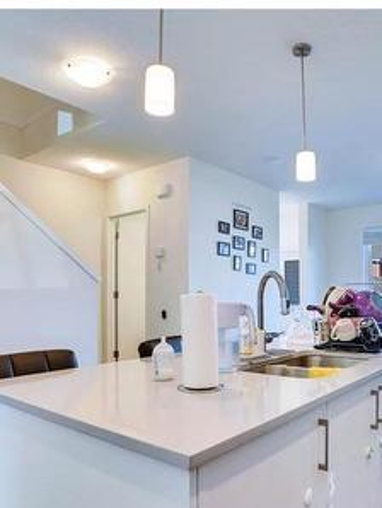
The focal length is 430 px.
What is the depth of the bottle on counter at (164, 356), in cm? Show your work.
Endpoints: (163, 336), (164, 381)
Physical span: about 16.4 cm
Span in the image = sqrt((164 - 163)^2 + (381 - 336)^2) = 45 px
Distance from the camera = focal length * physical span / span in the image = 430 * 16.4 / 45 = 156.7 cm
